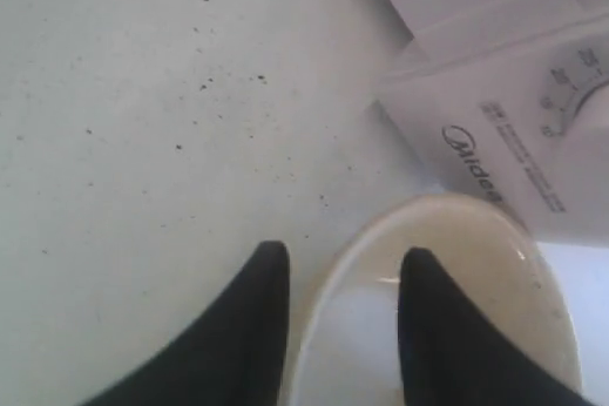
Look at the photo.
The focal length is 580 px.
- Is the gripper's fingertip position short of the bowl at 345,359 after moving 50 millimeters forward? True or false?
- true
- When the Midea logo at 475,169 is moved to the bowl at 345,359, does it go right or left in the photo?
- left
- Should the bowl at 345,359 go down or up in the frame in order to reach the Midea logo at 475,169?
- up
